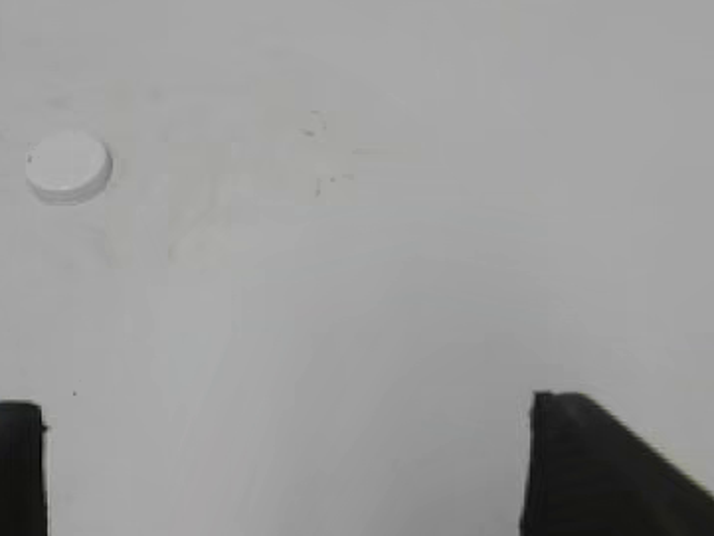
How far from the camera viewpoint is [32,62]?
0.49 meters

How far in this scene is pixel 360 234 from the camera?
43.1 cm

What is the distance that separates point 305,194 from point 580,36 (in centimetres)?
17.6

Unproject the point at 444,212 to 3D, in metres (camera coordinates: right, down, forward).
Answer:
(0.039, -0.025, 0.440)

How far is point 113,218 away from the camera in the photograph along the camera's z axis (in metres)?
0.43

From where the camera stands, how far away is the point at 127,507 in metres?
0.35

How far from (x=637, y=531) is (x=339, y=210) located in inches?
13.97

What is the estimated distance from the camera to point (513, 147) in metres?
0.46

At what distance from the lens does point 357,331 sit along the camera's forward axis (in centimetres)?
40.1

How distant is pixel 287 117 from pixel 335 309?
11.6 cm

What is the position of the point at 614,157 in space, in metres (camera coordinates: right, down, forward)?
(0.119, -0.052, 0.461)

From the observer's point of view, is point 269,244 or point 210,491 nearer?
point 210,491

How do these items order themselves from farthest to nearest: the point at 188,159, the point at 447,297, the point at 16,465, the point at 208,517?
the point at 188,159, the point at 447,297, the point at 208,517, the point at 16,465

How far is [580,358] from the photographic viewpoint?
0.40 m

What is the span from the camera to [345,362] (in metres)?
0.39

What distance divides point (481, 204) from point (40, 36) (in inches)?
9.87

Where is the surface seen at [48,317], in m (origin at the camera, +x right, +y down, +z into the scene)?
(-0.130, 0.021, 0.401)

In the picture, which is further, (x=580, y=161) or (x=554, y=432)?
(x=580, y=161)

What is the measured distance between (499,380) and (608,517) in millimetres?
295

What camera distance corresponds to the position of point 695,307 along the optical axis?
0.41m

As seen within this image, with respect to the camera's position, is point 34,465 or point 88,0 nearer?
point 34,465

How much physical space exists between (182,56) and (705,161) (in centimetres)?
26.0

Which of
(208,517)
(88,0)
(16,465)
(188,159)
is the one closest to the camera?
(16,465)
